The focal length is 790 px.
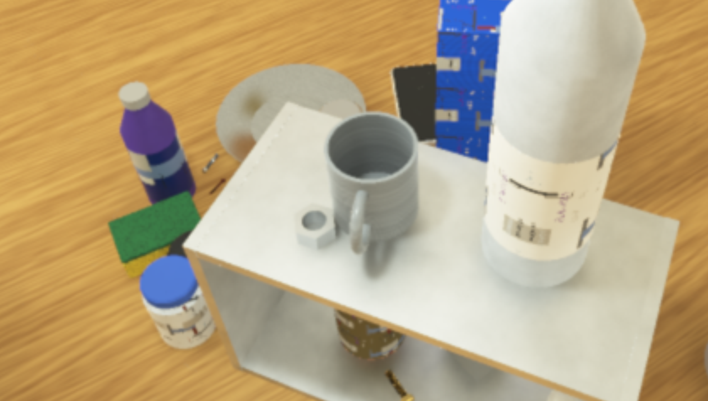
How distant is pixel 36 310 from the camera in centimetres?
91.9

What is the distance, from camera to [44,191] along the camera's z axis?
1.02m

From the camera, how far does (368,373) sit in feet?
2.72

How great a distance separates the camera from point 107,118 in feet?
3.58

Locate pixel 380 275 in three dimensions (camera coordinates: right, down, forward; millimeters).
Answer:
(22, 60, 645)

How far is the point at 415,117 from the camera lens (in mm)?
1045

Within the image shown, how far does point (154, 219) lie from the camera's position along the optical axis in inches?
36.89

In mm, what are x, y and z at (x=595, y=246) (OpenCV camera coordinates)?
(201, 39, 645)

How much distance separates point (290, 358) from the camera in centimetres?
84.6

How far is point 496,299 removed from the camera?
623 mm

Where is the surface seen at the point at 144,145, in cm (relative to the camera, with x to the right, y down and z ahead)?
(-23.0, -6.2, 89.6)

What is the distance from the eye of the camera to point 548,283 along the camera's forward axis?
622 millimetres
